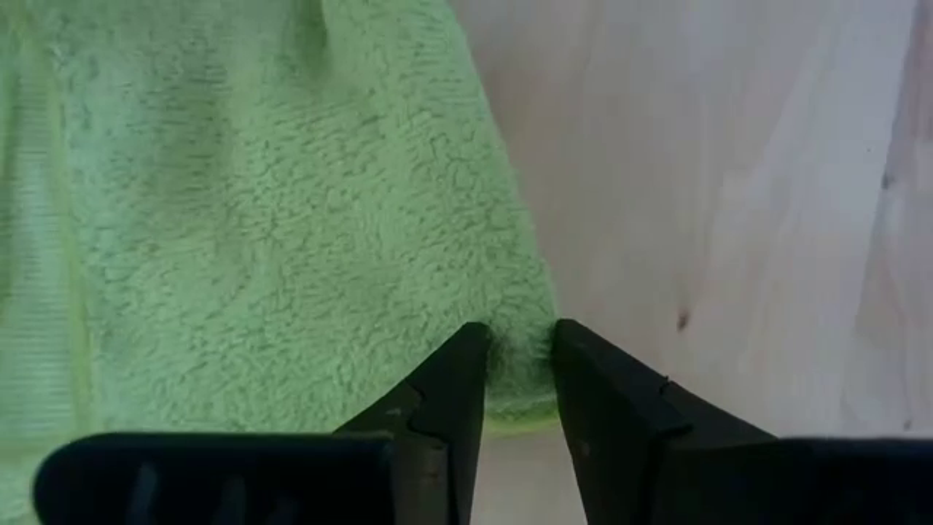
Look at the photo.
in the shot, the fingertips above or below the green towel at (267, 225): below
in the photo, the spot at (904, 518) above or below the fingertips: below
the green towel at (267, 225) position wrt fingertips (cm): left 6.1, up 2.5, forward 1.8
